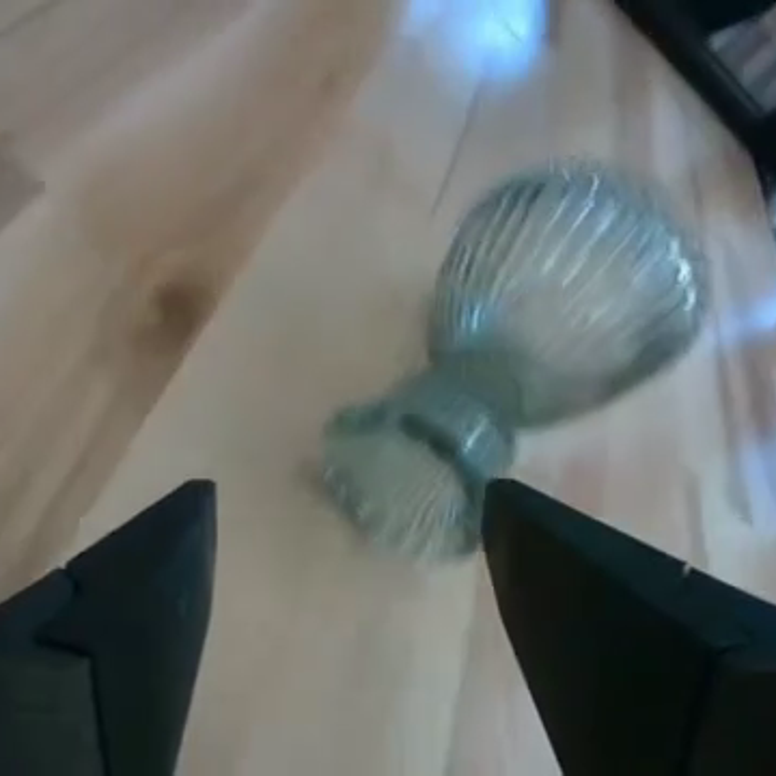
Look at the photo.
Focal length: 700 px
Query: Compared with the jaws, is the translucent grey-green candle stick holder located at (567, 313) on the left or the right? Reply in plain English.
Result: For the translucent grey-green candle stick holder located at (567, 313), it's right.
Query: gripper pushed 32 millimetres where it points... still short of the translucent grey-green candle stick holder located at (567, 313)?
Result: Yes.
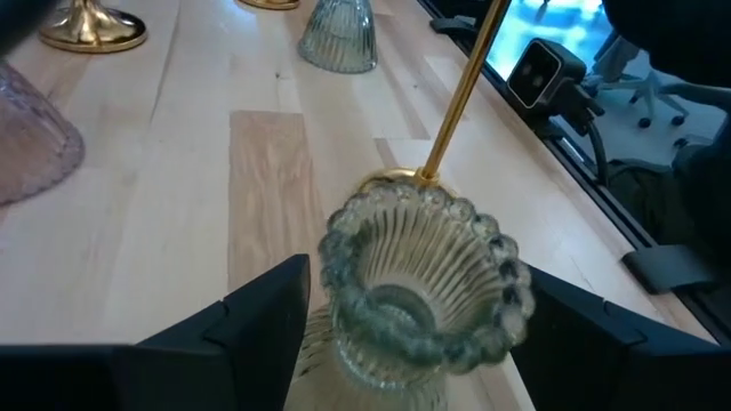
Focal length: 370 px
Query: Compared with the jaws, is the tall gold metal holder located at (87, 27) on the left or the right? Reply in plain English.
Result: For the tall gold metal holder located at (87, 27), it's left.
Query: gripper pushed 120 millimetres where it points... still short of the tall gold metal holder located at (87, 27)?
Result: Yes.
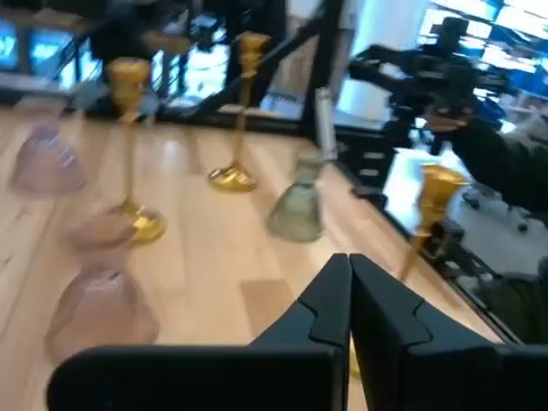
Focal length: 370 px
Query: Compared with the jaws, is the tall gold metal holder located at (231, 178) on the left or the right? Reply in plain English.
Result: For the tall gold metal holder located at (231, 178), it's left.
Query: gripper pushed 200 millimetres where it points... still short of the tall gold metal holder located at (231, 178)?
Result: Yes.
